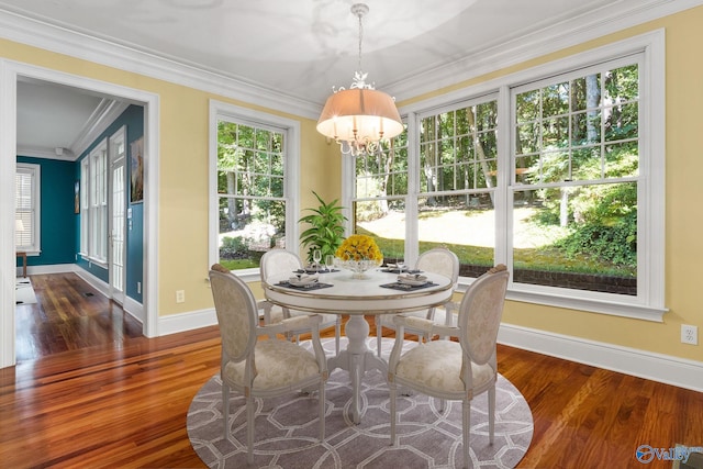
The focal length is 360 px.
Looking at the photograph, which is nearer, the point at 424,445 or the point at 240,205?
the point at 424,445

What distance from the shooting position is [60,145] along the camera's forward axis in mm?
7754

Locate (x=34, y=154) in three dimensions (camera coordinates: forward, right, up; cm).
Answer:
(802, -701, 177)

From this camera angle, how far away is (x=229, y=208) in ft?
14.7

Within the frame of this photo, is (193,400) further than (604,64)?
No

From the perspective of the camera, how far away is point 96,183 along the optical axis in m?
6.70

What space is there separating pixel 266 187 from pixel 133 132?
5.68 feet

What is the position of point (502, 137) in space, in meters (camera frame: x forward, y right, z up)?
(3.54, 1.48, 0.94)

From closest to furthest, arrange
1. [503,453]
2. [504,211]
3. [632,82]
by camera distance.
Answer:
[503,453]
[632,82]
[504,211]

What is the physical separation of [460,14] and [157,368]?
148 inches

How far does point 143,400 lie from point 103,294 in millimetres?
4434

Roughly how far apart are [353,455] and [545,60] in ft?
11.5

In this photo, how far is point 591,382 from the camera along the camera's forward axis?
264 cm

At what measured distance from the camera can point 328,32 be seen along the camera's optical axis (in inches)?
125

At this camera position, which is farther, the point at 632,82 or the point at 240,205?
the point at 240,205

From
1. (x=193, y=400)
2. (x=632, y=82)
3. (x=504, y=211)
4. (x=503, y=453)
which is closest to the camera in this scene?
(x=503, y=453)

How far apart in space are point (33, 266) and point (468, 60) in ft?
32.0

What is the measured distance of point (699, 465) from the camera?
1.11 m

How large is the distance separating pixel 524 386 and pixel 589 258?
1311 mm

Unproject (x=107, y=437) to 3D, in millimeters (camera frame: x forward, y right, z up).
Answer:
(1964, -1324, -1101)

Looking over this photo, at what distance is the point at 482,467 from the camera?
5.63 feet

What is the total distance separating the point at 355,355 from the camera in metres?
2.39

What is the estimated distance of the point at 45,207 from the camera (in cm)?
825
